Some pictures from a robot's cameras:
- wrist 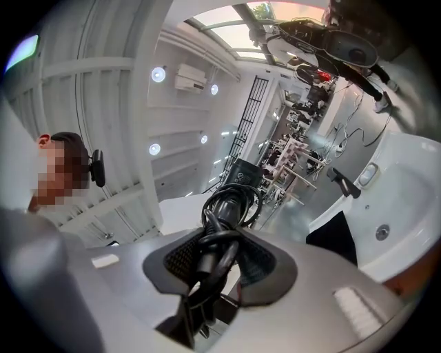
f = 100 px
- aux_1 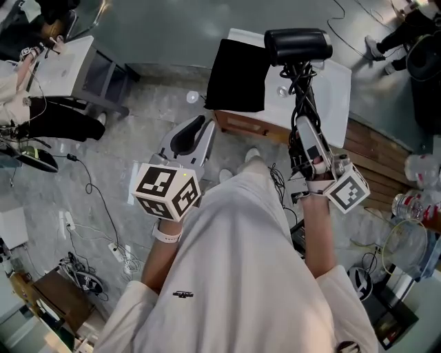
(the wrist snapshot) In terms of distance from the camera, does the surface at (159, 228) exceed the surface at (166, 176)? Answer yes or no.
No
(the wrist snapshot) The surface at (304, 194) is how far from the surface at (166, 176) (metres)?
6.29 meters
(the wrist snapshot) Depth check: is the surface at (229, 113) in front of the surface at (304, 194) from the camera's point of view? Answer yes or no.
No
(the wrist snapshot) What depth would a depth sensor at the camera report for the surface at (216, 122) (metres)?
6.39 meters
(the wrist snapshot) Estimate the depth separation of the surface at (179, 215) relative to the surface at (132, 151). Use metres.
2.25 meters
